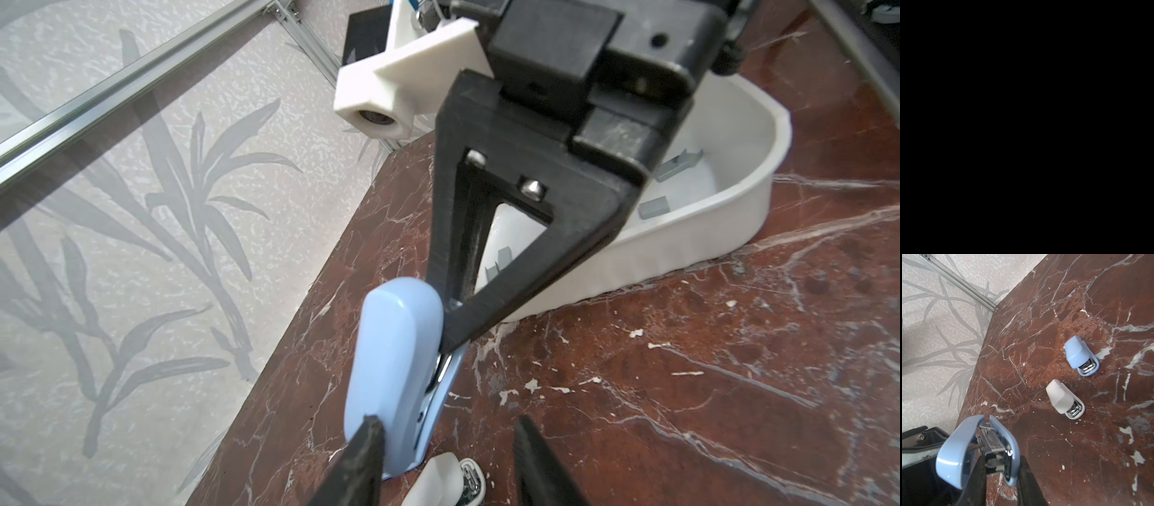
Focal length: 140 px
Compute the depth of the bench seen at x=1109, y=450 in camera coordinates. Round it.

18 centimeters

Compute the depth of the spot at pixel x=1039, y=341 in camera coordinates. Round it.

34 centimeters

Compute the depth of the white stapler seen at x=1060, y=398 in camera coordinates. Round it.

20 centimeters

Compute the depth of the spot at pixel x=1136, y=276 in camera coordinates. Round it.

23 centimeters

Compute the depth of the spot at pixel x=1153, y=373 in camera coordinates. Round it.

18 centimeters

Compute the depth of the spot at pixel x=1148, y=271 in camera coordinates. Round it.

23 centimeters

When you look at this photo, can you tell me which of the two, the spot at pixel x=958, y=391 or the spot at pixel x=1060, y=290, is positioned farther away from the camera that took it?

The spot at pixel x=958, y=391

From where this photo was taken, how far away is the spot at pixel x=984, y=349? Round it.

62 centimeters

